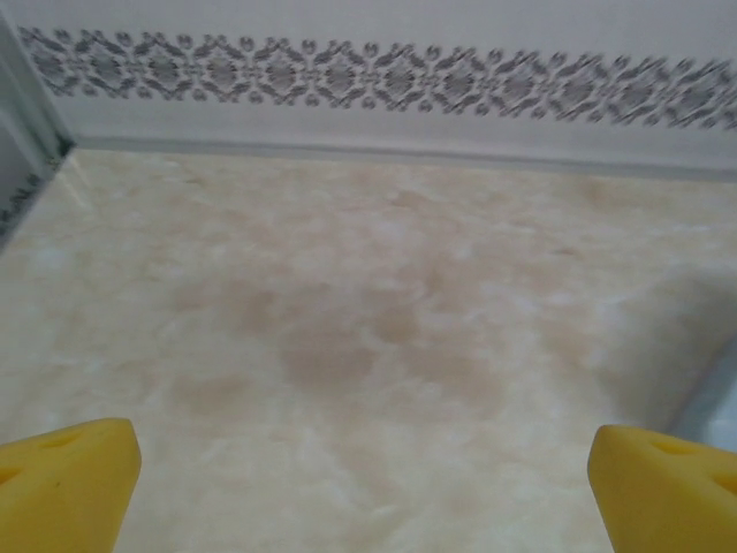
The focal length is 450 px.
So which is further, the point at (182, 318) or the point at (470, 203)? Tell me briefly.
Probably the point at (470, 203).
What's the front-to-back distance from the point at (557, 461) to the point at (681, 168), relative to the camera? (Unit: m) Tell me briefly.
Estimated 0.192 m.
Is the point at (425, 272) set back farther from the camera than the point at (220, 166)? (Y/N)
N
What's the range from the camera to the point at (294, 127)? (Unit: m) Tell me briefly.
Around 0.502 m.
